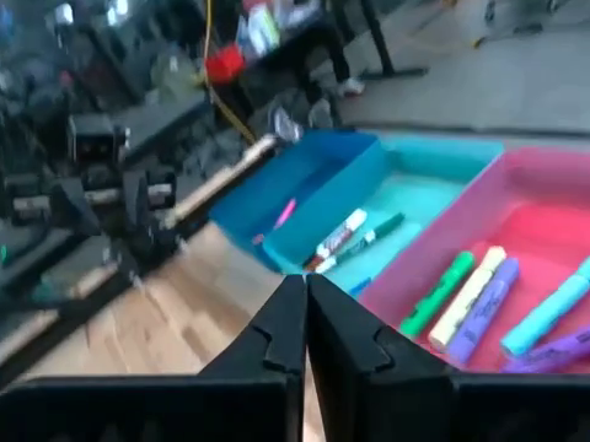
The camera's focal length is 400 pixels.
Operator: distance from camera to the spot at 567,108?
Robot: Seen from the camera, the spot at 567,108 lies at a depth of 201.1 cm.
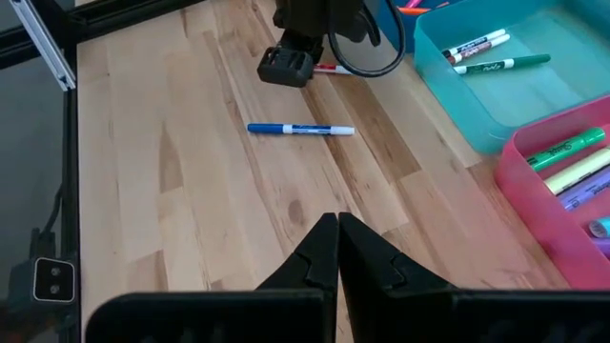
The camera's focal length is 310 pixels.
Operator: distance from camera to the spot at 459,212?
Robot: Seen from the camera, the spot at 459,212 lies at a depth of 32.9 cm.
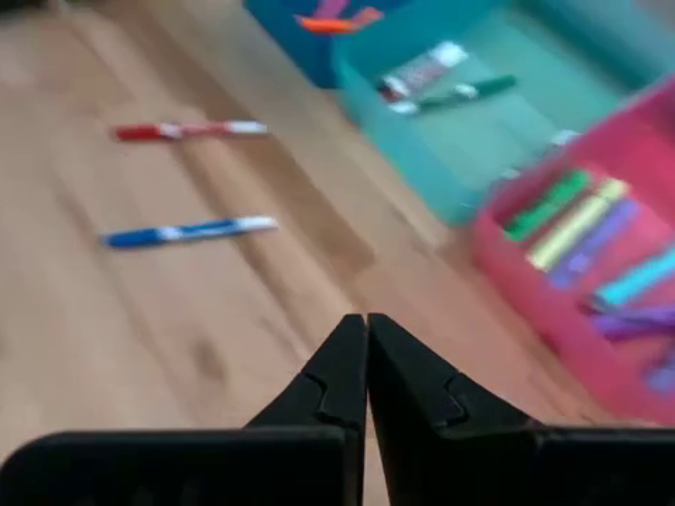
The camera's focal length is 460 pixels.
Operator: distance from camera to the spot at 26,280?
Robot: Seen from the camera, the spot at 26,280 lies at a depth of 35.2 cm.
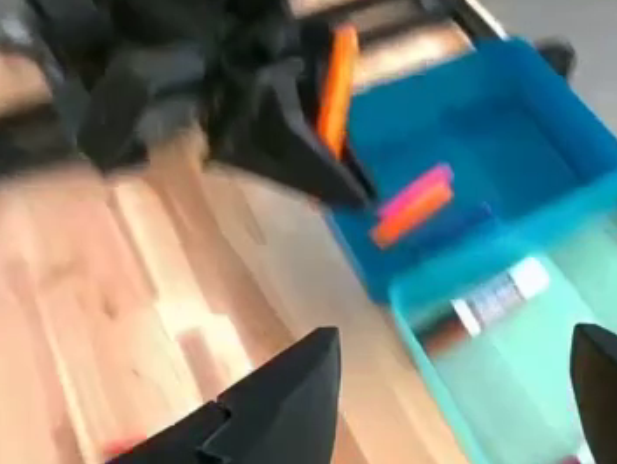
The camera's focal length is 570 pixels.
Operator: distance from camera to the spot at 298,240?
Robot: Seen from the camera, the spot at 298,240 lies at a depth of 51.3 cm.
